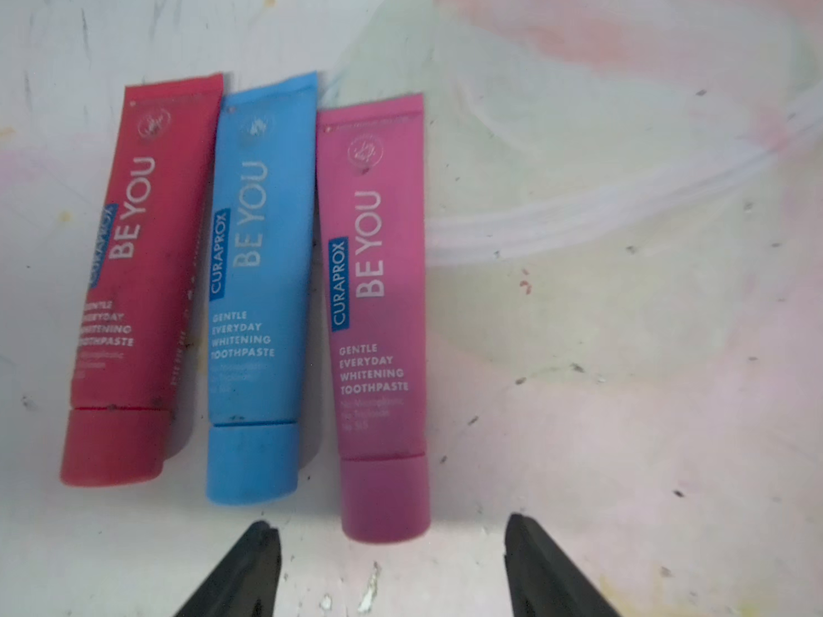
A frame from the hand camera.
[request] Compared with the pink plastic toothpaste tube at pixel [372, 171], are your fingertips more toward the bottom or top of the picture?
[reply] Bottom.
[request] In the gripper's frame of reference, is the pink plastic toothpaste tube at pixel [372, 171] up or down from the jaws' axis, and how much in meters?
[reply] 0.068 up
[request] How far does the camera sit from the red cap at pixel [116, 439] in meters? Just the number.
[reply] 0.120
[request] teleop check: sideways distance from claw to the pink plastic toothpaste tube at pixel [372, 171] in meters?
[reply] 0.008 left
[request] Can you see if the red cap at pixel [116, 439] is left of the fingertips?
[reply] Yes.
